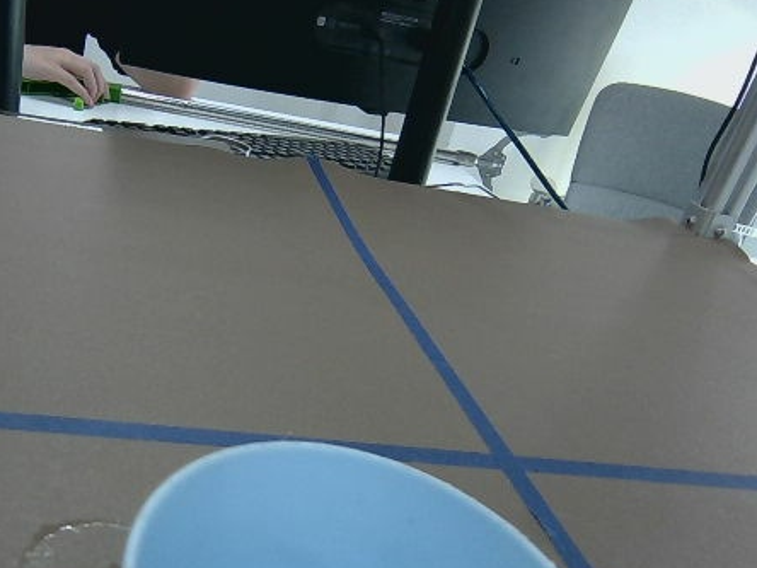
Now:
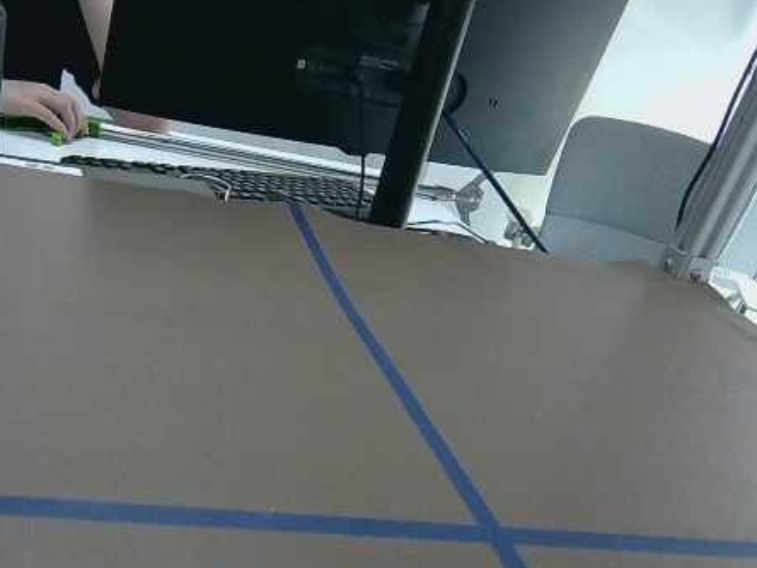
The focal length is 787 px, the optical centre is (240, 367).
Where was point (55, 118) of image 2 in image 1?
[77, 83]
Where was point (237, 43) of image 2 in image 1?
[258, 0]
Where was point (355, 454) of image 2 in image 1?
[372, 387]
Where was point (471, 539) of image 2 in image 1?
[484, 466]
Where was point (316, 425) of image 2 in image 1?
[333, 361]
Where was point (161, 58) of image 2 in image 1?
[182, 16]
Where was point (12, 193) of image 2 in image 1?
[36, 146]
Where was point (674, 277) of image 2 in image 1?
[696, 234]
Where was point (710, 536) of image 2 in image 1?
[722, 470]
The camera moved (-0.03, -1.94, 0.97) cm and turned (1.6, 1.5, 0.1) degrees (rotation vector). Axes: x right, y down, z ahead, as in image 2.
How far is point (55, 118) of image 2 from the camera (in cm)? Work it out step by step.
Same point in image 1: (77, 83)
Lens distortion: small
Without the rotation = (77, 83) rotated by (-1.6, -1.5, -0.1) degrees = (57, 106)
Shift in y = 106 - 118 = -12 px
Pixels from centre = 106 - 367 = -261 px
Depth = (focal length * move down - pixels from centre * move ahead) / shift = (787 * (-1.94) - (-261) * 0.97) / (-12) = (-1526.78 - (-253.17)) / (-12) = -1273.61 / (-12) = 106.1 cm
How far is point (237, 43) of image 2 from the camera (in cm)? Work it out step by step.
Same point in image 1: (258, 0)
Lens distortion: small
Without the rotation = (258, 0) rotated by (-1.6, -1.5, -0.1) degrees = (237, 26)
Shift in y = 26 - 43 = -17 px
Pixels from centre = 26 - 367 = -341 px
Depth = (focal length * move down - pixels from centre * move ahead) / shift = (787 * (-1.94) - (-341) * 0.97) / (-17) = (-1526.78 - (-330.77)) / (-17) = -1196.01 / (-17) = 70.4 cm
